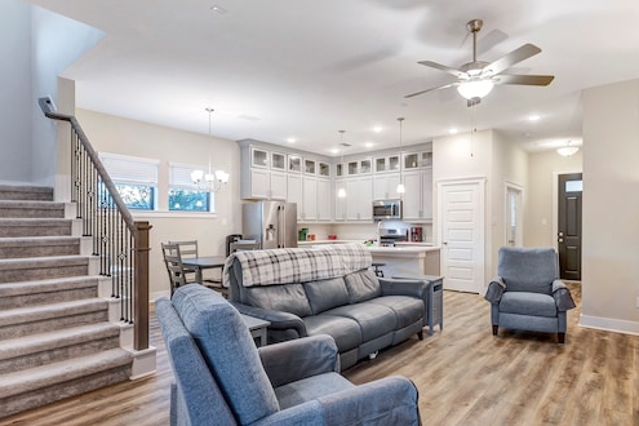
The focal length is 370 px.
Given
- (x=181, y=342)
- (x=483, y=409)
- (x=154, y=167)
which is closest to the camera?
(x=181, y=342)

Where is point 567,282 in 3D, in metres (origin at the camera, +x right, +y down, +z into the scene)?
(5.22, 1.45, 7.44)

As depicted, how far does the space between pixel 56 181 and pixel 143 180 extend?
182 centimetres

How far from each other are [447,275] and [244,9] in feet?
18.6

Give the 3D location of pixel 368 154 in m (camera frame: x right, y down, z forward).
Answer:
(1.13, -1.32, 8.36)

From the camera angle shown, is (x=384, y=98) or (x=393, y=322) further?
(x=384, y=98)

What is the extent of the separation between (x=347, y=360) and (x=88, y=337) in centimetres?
209

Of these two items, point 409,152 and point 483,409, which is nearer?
point 483,409

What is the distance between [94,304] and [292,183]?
5.08 meters

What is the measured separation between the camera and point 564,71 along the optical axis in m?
3.93

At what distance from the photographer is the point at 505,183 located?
6.89 metres

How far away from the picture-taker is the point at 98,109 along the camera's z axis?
218 inches

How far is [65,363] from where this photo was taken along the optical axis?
2917mm

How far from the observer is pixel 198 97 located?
4.97 meters

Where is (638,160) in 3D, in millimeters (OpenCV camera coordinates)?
(3672, -601, 4041)

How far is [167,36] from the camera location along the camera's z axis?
3.43 metres

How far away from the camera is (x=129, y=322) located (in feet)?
10.9

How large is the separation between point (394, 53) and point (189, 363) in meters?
3.34

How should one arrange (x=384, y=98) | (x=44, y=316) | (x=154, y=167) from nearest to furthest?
(x=44, y=316) < (x=384, y=98) < (x=154, y=167)

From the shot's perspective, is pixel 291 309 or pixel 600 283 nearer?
pixel 291 309

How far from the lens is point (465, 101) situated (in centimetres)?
491

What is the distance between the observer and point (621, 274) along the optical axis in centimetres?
414

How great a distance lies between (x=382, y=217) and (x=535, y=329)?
434 cm
